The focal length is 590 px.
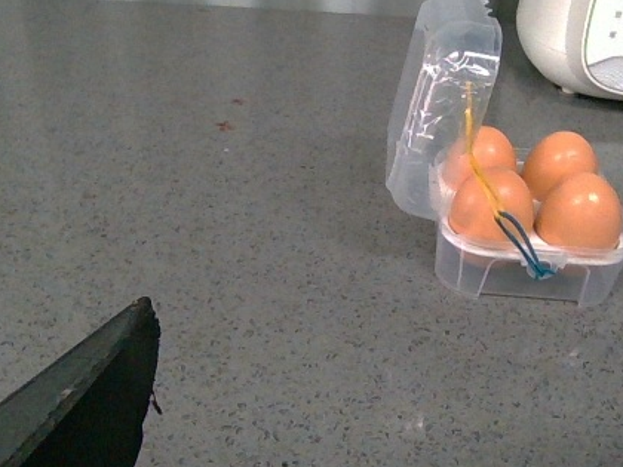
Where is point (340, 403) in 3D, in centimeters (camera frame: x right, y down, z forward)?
(1.3, 7.2, 25.6)

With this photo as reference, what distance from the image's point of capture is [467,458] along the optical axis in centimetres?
23.5

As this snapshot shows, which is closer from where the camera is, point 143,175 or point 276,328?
point 276,328

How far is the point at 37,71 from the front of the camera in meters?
0.551

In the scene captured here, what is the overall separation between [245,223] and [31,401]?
286 millimetres

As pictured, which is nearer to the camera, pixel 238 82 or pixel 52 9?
pixel 238 82

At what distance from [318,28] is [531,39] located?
26.2 centimetres

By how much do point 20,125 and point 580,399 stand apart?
0.428 meters

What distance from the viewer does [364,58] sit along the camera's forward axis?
2.013ft

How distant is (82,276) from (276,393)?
12.9 cm

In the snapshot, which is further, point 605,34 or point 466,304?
point 605,34

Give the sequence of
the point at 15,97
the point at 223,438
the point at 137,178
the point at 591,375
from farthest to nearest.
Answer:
the point at 15,97 → the point at 137,178 → the point at 591,375 → the point at 223,438

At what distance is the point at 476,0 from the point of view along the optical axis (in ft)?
0.881

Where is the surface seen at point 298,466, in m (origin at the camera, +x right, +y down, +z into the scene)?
(-0.004, 0.089, 0.232)

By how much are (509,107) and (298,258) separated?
11.30 inches

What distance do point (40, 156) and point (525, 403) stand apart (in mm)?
353

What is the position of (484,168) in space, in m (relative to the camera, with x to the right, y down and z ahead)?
(0.092, -0.035, 0.307)

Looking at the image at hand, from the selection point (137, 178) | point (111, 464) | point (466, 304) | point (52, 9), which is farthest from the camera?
point (52, 9)

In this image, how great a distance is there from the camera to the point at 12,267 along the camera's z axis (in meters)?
0.324

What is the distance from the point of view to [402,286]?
12.41 inches

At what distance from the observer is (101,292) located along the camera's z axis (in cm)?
31.0

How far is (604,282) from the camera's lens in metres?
0.296

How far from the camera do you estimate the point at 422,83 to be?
0.840 feet
